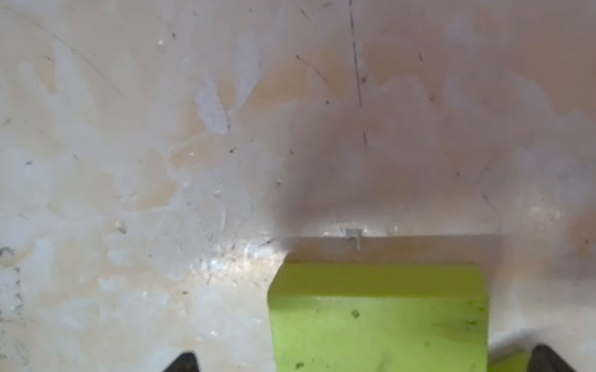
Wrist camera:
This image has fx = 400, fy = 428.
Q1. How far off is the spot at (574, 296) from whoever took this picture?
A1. It's about 11.0 centimeters away.

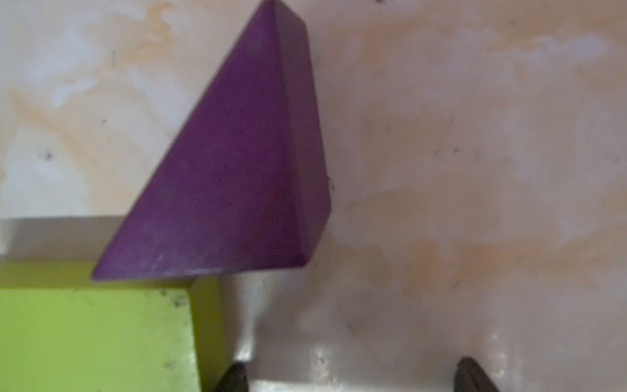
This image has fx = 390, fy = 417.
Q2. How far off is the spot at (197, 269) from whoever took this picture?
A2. It's about 7.0 centimeters away.

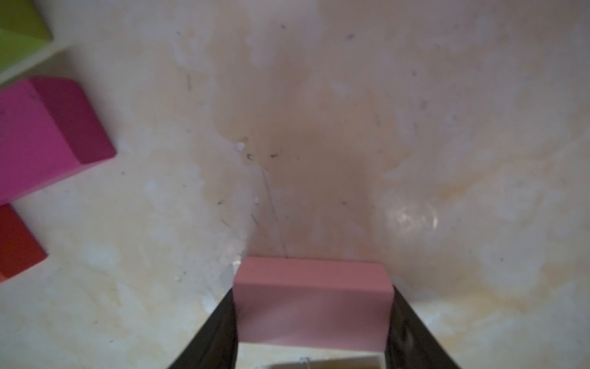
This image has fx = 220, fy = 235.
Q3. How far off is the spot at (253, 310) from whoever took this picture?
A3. It's about 8.5 centimeters away.

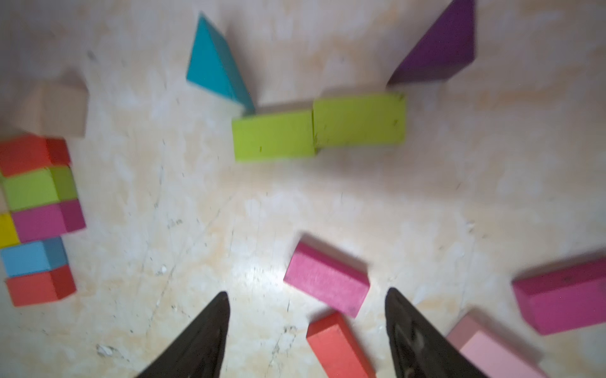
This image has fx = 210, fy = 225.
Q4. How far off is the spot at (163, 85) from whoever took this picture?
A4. It's about 17.8 centimeters away.

